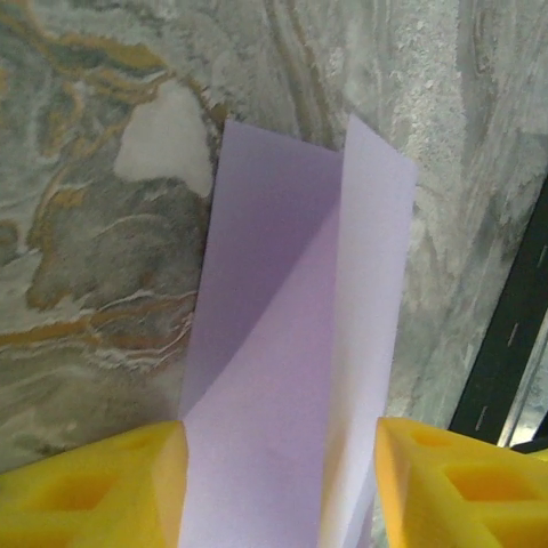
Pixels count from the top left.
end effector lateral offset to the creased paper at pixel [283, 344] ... Right by 0.1 centimetres
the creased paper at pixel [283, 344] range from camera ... 9.2 centimetres
